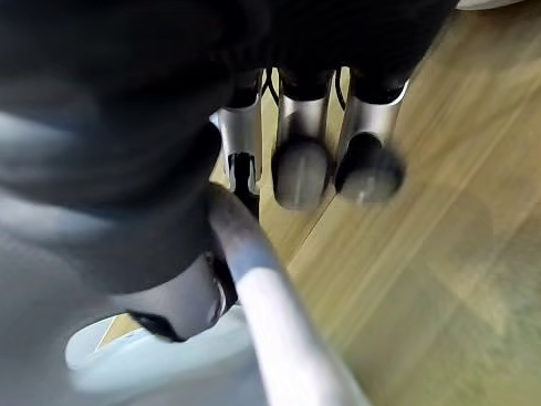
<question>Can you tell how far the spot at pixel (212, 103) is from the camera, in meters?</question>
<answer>Roughly 0.06 m.</answer>
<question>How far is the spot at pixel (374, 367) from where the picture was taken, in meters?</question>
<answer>Roughly 0.14 m.</answer>
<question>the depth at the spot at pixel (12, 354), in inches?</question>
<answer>Roughly 4 in.</answer>
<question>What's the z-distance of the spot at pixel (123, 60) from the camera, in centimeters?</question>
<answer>Roughly 4 cm.</answer>
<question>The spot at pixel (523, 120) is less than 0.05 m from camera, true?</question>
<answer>No.</answer>
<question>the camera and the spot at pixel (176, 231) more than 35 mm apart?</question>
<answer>Yes.</answer>
